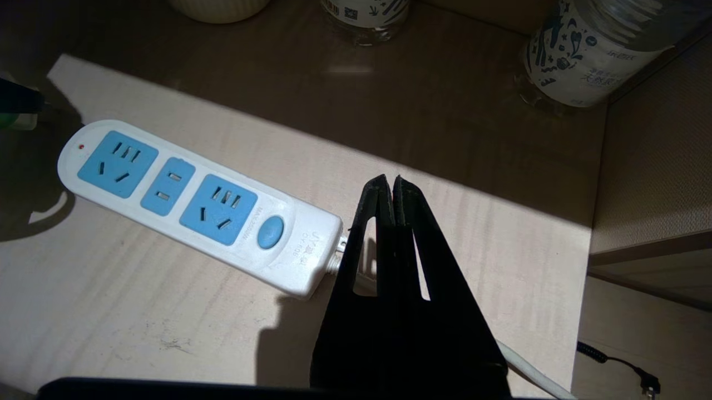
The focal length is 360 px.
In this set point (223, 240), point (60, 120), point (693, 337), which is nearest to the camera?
point (223, 240)

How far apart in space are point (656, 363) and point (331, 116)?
1135mm

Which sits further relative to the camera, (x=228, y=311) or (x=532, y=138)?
(x=532, y=138)

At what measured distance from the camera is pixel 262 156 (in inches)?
10.22

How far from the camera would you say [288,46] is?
288 millimetres

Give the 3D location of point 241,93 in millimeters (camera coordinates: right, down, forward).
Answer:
(-88, -84, 275)

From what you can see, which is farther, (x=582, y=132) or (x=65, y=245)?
(x=582, y=132)

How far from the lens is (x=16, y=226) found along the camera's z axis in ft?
0.769

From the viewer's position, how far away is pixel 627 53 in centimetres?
20.3

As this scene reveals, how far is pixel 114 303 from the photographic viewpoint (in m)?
0.221

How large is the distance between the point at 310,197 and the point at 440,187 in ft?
0.304

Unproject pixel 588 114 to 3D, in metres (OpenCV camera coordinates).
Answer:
(0.182, -0.069, 0.280)

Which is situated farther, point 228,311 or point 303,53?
point 303,53

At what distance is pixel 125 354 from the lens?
0.213 meters

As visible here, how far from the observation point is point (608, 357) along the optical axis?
91.4 cm

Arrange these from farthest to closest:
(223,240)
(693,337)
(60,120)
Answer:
1. (693,337)
2. (60,120)
3. (223,240)

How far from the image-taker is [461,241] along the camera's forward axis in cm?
24.8

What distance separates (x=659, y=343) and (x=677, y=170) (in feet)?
3.398

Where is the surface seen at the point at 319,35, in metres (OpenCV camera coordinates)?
(-0.031, -0.137, 0.293)

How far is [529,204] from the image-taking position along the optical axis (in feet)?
0.843

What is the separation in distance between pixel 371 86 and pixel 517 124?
116 millimetres

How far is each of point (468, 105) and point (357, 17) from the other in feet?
0.350

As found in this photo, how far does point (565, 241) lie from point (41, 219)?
1.169 feet
